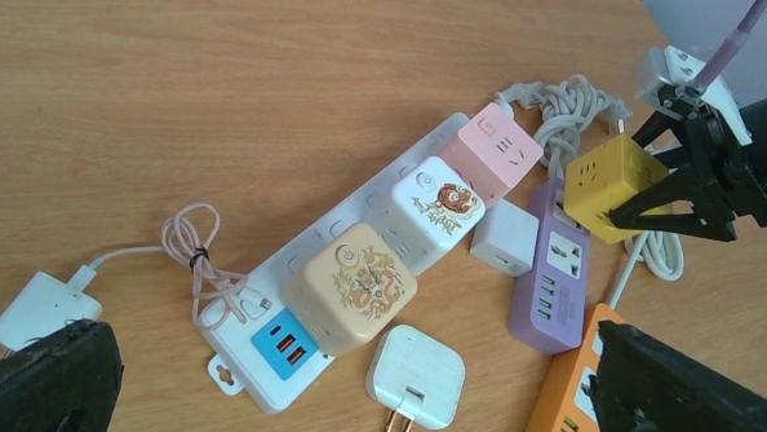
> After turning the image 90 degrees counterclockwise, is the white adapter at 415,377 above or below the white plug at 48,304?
above
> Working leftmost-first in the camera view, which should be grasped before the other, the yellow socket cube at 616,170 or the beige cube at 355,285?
the beige cube
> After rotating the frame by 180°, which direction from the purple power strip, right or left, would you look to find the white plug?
right
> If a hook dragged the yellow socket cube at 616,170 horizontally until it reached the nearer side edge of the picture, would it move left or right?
right
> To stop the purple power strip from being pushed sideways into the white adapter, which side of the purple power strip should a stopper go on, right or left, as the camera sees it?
left
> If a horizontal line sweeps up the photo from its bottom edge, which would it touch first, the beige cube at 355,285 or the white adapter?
the white adapter
